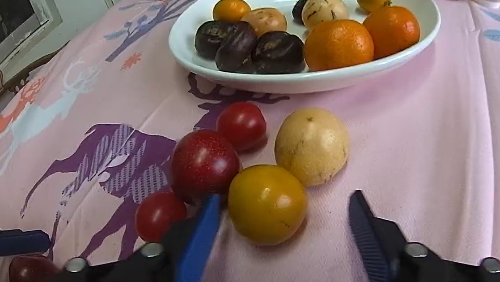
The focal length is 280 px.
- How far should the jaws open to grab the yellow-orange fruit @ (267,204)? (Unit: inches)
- 1.4 inches
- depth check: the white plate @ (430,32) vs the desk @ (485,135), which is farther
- the white plate
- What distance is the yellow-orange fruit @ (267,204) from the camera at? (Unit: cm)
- 11.2 centimetres
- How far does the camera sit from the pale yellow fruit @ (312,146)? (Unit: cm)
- 13.0 centimetres
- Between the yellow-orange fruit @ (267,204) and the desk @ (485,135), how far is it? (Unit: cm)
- 14.6 centimetres
